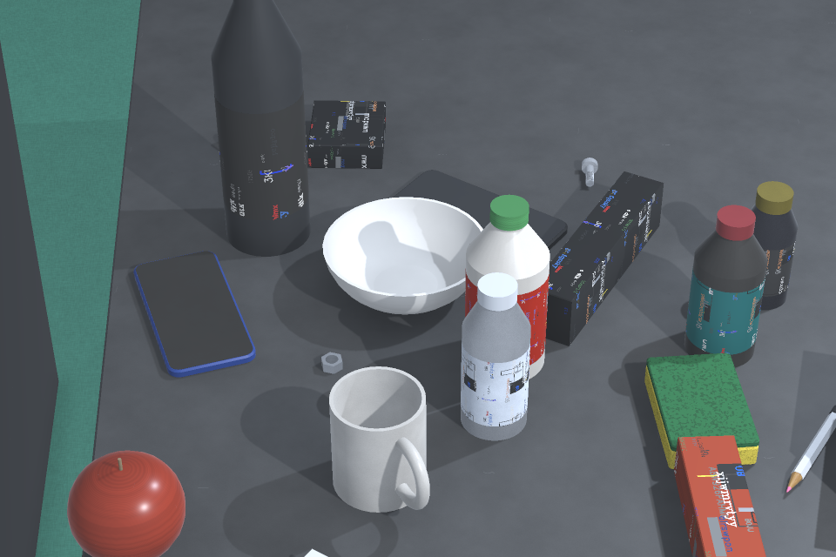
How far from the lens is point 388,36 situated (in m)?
1.87

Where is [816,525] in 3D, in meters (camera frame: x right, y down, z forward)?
(0.295, 0.183, 1.308)

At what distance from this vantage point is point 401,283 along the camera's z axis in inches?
60.31

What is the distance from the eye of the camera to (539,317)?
1.41m

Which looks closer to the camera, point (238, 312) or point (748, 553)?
point (748, 553)

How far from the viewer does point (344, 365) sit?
1.45m

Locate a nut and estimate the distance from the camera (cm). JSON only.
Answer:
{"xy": [333, 359], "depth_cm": 145.3}

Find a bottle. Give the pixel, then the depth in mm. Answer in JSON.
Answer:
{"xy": [495, 361], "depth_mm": 1331}

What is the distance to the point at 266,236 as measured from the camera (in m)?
1.55

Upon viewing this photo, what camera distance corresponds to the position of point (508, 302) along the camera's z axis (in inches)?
51.68

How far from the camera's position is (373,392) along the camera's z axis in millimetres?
1337

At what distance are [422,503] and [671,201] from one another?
48.5 cm

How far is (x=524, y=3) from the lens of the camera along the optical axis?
1.93 metres

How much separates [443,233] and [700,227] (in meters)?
0.24

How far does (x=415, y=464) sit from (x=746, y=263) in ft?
1.06

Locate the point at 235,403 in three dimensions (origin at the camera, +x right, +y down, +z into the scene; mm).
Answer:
(-146, 100, 1417)

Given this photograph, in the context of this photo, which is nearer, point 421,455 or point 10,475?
point 421,455

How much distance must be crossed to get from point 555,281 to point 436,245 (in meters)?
0.14

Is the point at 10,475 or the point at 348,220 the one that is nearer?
the point at 348,220
